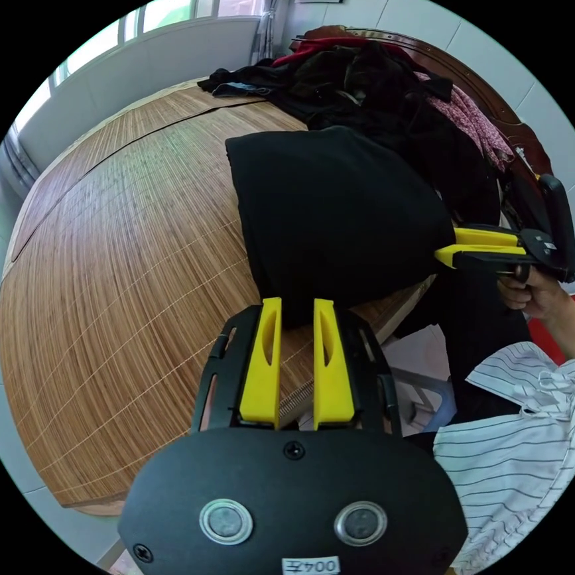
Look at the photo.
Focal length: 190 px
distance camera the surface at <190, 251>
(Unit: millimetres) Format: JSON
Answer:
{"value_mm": 253}
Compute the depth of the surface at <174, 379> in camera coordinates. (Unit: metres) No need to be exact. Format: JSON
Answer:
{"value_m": 0.19}
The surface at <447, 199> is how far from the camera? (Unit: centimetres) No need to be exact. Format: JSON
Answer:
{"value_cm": 37}
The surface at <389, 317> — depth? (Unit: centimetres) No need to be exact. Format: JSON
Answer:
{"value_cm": 25}
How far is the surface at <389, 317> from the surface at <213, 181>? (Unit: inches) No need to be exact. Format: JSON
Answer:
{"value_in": 15}
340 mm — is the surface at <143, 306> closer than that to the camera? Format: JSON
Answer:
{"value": true}
